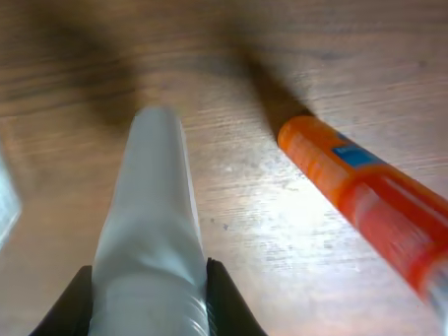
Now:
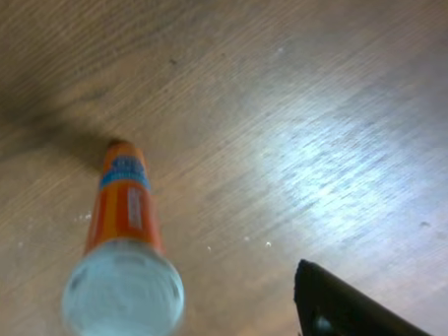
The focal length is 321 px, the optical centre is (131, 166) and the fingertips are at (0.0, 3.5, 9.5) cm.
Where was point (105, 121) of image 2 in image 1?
[315, 88]
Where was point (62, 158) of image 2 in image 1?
[249, 100]
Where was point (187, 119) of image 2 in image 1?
[387, 125]
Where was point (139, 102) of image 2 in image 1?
[359, 86]
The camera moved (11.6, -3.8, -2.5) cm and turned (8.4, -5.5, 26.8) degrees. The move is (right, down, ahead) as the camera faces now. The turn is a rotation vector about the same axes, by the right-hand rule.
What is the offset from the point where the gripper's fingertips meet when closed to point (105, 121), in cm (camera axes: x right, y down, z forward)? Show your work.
In image 1: (315, 88)
Lens distortion: small
Corrected for the turn = (315, 88) rotated by (-8.4, 5.5, -26.8) degrees = (302, 50)
Shift in x = 302 - 105 = 197 px
Pixels from centre = 302 - 131 = 171 px
Depth = (focal length * move right - pixels from centre * move ahead) / shift = (321 * 11.6 - 171 * (-2.5)) / 197 = (3723.6 - (-427.5)) / 197 = 4151.1 / 197 = 21.1 cm
Right of the camera = (x - centre x) * depth / focal length = (105 - 131) * 21.1 / 321 = -1.7 cm
Down from the camera = (y - centre y) * depth / focal length = (121 - 166) * 21.1 / 321 = -3.0 cm
Offset = (right, down, depth) - fingertips = (-1.7, -3.0, 21.1) - (0.0, 3.5, 9.5) = (-1.7, -6.5, 11.6) cm
Is that point where the fingertips would close? no
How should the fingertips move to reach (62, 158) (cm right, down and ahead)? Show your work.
In image 1: (249, 100)
Lens distortion: small
Corrected for the turn = (249, 100) rotated by (-8.4, 5.5, -26.8) degrees = (247, 92)
Shift in x = 247 - 62 = 185 px
Pixels from centre = 247 - 131 = 116 px
Depth = (focal length * move right - pixels from centre * move ahead) / shift = (321 * 11.6 - 116 * (-2.5)) / 185 = (3723.6 - (-290)) / 185 = 4013.6 / 185 = 21.7 cm
Right of the camera = (x - centre x) * depth / focal length = (62 - 131) * 21.7 / 321 = -4.7 cm
Down from the camera = (y - centre y) * depth / focal length = (158 - 166) * 21.7 / 321 = -0.5 cm
Offset = (right, down, depth) - fingertips = (-4.7, -0.5, 21.7) - (0.0, 3.5, 9.5) = (-4.7, -4.0, 12.2) cm
Is that point where the fingertips would close? no
